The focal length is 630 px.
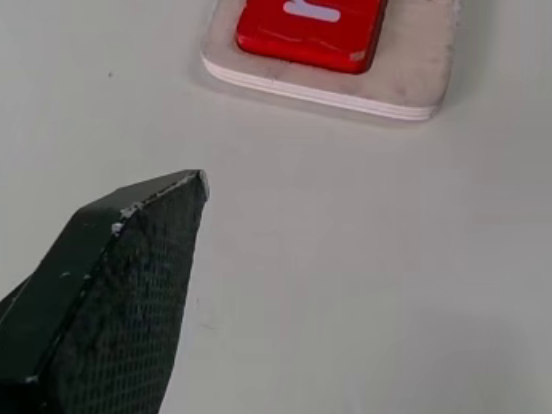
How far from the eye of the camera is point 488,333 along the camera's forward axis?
129 millimetres

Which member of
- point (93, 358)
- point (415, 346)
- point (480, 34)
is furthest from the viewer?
point (480, 34)

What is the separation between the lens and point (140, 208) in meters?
0.080

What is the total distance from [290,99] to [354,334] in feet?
0.184

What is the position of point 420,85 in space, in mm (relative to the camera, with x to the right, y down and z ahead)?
(33, -28, 141)

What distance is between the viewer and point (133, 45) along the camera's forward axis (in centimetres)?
15.6

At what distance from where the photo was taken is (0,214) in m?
0.144

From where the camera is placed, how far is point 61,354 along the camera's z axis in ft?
0.207

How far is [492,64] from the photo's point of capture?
14.9 centimetres

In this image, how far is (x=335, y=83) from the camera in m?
0.142

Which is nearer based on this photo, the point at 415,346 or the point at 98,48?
the point at 415,346

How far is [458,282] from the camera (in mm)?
133

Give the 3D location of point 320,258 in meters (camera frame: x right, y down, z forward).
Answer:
(0.010, 0.011, 0.137)

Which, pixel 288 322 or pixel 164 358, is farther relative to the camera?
pixel 288 322

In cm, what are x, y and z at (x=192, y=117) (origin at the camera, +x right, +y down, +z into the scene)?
(-1.9, -2.1, 14.9)

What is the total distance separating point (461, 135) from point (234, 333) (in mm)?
67

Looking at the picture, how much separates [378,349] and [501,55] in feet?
0.258

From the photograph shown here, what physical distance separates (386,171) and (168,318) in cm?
6.9

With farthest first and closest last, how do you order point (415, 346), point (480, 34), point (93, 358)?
1. point (480, 34)
2. point (415, 346)
3. point (93, 358)

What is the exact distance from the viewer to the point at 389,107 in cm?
14.1

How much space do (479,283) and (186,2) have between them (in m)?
0.099

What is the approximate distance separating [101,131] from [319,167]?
1.98 inches
